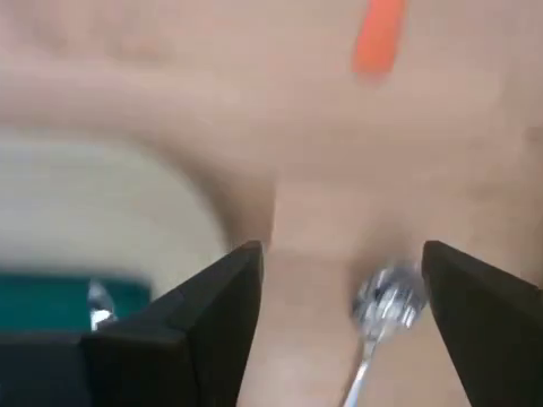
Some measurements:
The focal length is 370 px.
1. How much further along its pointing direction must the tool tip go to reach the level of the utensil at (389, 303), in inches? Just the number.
3.1
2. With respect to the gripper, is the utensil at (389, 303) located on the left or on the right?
right
